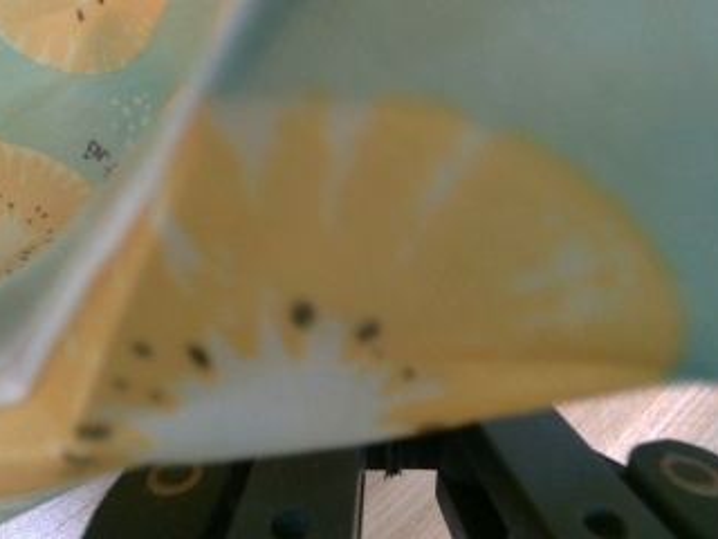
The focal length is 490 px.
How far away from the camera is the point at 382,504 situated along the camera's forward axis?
0.122 metres

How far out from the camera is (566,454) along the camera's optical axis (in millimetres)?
60

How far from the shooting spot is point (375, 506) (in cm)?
12.5

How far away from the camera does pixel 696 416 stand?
0.453 feet

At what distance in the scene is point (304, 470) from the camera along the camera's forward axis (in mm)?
59

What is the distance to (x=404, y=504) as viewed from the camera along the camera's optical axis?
0.125m

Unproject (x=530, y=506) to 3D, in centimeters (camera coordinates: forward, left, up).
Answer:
(5.3, -1.8, -2.5)

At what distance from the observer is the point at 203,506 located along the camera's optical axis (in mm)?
55

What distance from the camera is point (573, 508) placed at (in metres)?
0.052

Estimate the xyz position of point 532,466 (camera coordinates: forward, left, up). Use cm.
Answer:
(5.7, -2.0, -2.3)

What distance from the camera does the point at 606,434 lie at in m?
0.134

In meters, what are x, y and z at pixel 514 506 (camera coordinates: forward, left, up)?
(0.055, -0.017, -0.026)
